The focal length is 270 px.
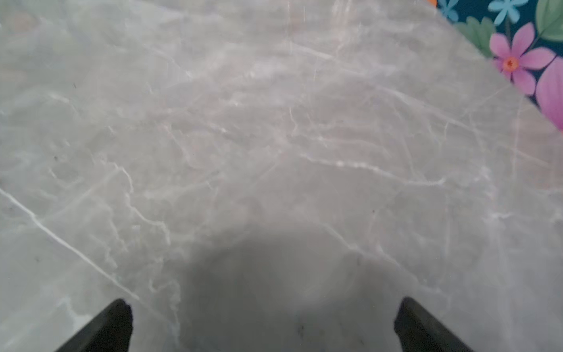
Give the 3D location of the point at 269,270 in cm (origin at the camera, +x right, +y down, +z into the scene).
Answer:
(-0.6, 4.4, 13.6)

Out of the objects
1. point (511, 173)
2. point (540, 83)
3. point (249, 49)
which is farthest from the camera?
point (540, 83)

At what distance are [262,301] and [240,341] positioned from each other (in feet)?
0.059

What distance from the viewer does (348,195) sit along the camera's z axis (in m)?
0.157

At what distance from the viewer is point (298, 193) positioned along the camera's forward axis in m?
0.156

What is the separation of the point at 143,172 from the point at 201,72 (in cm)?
8.8

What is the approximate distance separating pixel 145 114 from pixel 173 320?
12.5 centimetres

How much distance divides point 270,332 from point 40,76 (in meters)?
0.238

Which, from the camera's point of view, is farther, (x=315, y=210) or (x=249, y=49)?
(x=249, y=49)

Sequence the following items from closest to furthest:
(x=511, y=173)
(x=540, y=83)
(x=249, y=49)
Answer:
1. (x=511, y=173)
2. (x=249, y=49)
3. (x=540, y=83)

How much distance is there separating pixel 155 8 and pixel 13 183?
0.594 feet

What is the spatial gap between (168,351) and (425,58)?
24.6 centimetres

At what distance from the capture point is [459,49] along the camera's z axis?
222mm

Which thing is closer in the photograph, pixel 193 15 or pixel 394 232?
pixel 394 232

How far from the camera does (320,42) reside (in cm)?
22.1

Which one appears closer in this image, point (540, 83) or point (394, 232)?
point (394, 232)

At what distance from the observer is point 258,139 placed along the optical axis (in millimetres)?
172

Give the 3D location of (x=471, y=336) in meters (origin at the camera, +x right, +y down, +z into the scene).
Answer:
(0.082, 0.066, 0.128)

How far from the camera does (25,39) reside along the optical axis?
20.9 cm

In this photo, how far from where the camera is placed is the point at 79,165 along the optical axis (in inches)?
6.17

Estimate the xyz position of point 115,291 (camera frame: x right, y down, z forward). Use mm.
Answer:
(-81, 52, 126)

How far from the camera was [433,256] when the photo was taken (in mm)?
144

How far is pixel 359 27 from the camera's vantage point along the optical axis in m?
0.232
